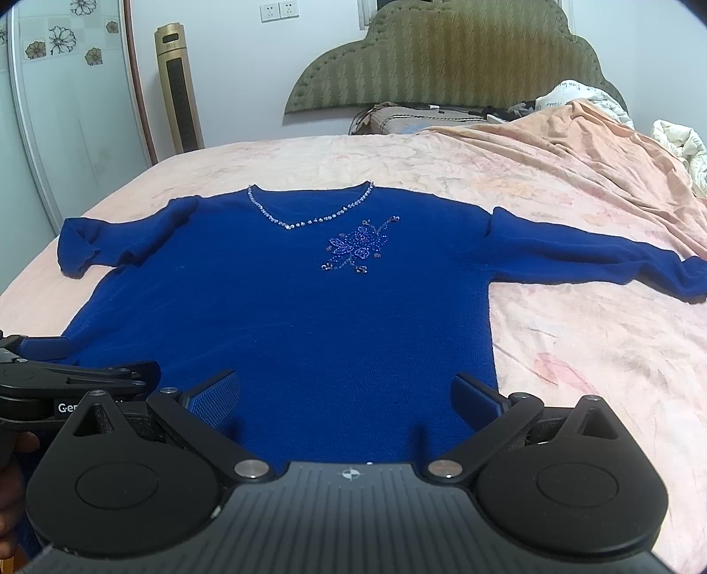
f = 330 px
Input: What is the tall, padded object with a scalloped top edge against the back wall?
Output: A headboard
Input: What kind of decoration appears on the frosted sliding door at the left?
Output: The frosted door is decorated with flower designs.
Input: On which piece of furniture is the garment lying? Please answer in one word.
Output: Bed
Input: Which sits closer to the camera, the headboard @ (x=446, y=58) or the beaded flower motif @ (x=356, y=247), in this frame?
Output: The beaded flower motif is nearer.
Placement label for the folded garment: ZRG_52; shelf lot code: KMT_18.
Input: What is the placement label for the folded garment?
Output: The placement label for the folded garment is ZRG_52.
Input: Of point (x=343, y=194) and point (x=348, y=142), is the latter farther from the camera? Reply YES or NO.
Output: YES
